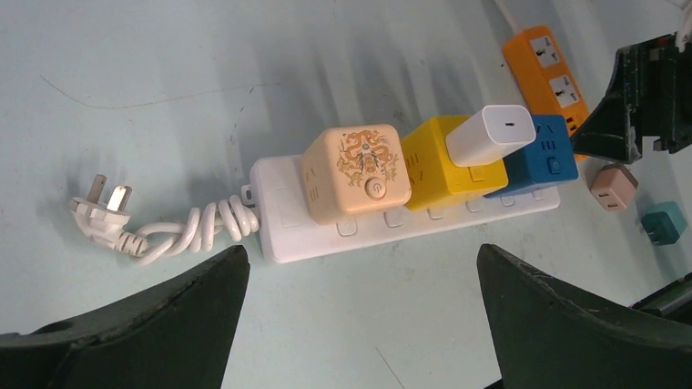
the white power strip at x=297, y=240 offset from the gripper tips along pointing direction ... 0.08 m
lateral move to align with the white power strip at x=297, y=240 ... Left 0.05 m
